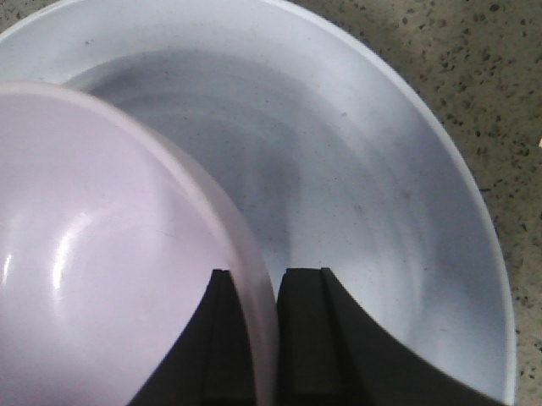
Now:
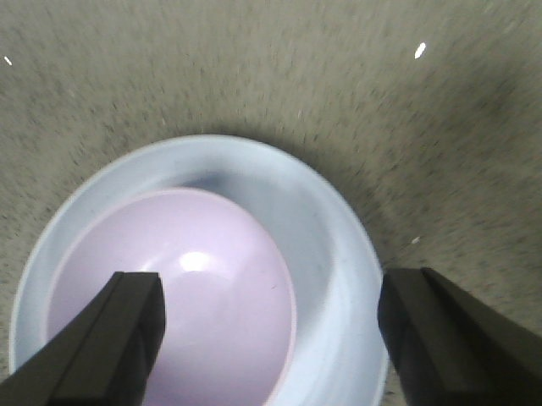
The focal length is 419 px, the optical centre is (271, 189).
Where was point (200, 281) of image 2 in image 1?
[165, 248]
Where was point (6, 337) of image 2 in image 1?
out of view
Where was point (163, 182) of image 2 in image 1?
[82, 77]
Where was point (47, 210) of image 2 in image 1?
out of view
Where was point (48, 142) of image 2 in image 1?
out of view
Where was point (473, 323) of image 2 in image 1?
on the gripper
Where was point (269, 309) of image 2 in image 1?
hidden
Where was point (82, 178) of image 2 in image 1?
out of view
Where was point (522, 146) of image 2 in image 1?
out of view
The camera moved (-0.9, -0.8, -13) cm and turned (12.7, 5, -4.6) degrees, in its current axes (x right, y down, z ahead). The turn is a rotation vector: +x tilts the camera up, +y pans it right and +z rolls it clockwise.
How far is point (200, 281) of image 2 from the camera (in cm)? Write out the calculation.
Match in image 1: (165, 248)
Lens distortion: small
Without the rotation = (165, 248) rotated by (-12.7, -5, 4.6) degrees = (109, 339)
Disparity in x = 109 - 200 = -91 px
Pixels from centre = 109 - 271 = -162 px
Depth = (focal length * move right - pixels from centre * move ahead) / disparity = (419 * (-0.9) - (-162) * (-13)) / (-91) = (-377.1 - 2106) / (-91) = -2483.1 / (-91) = 27.3 cm
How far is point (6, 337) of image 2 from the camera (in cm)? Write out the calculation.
Match in image 1: out of view, so can't triangulate
Estimated depth ~ 29.2 cm
